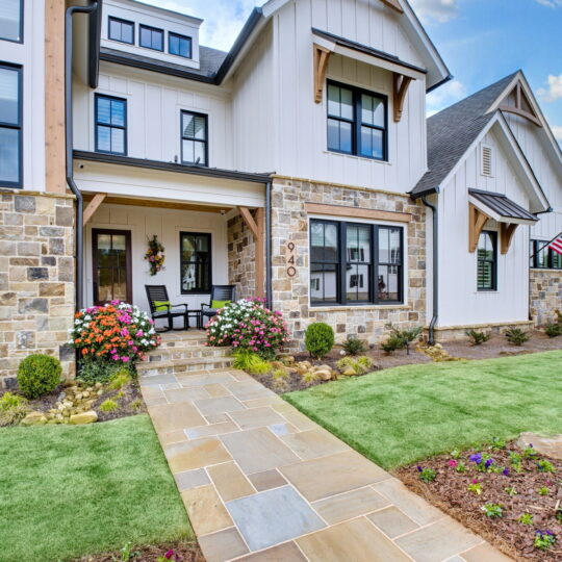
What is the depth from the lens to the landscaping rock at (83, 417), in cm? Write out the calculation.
Edge pixels: (69, 421), (97, 415)
True size across the view ≈ 30.5 cm
Apparent size = sqrt((97 - 69)^2 + (421 - 415)^2) = 29 px
Focal length ≈ 370 px
Depth = focal length * true size / apparent size = 370 * 30.5 / 29 = 389.1 cm
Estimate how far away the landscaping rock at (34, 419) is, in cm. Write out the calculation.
Edge pixels: (20, 422), (47, 420)
True size across the view ≈ 27.9 cm
Apparent size = sqrt((47 - 20)^2 + (422 - 420)^2) = 27 px
Depth = focal length * true size / apparent size = 370 * 27.9 / 27 = 382.3 cm
